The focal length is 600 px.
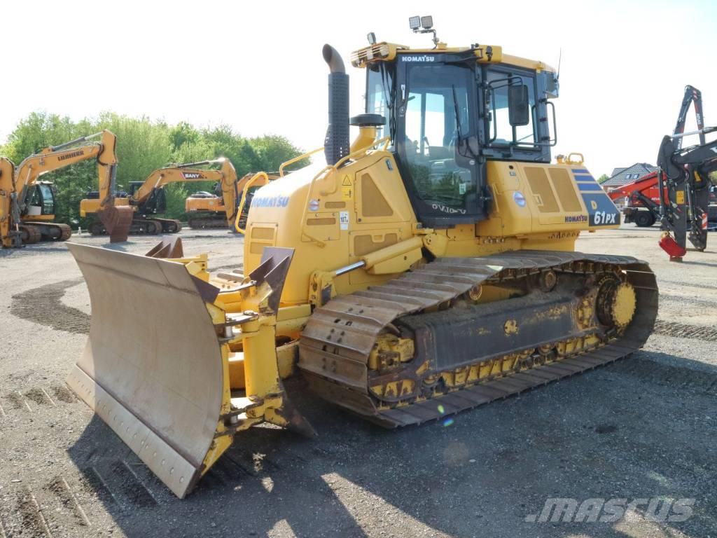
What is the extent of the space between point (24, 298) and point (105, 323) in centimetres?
632

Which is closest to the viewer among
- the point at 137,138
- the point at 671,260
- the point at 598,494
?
the point at 598,494

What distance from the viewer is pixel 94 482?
375 cm

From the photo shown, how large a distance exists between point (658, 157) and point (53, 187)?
21516 mm

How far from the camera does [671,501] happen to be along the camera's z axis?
3.42 meters

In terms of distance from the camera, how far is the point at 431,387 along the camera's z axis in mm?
4926

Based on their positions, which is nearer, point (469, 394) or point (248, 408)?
point (248, 408)

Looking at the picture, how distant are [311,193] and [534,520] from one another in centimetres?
300

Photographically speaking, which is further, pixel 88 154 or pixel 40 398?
pixel 88 154

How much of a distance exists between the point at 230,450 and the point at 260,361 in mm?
735

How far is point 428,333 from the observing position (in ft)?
16.1

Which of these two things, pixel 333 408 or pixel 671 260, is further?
pixel 671 260

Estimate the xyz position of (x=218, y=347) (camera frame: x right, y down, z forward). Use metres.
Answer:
(-0.88, 0.49, 3.76)

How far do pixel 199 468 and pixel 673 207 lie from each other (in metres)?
14.5

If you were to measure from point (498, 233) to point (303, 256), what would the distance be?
2.16 m

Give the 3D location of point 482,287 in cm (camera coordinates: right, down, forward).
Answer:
(117, 18, 567)

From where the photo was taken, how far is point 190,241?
71.5ft

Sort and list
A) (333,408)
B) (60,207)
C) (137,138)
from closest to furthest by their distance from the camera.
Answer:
(333,408) → (60,207) → (137,138)

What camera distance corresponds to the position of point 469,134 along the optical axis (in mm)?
5816

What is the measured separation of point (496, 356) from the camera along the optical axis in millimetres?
5402

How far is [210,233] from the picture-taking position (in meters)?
26.4

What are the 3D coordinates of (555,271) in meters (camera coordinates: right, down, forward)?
(2.03, 0.03, 6.18)

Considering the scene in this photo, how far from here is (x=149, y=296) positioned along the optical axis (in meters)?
4.34
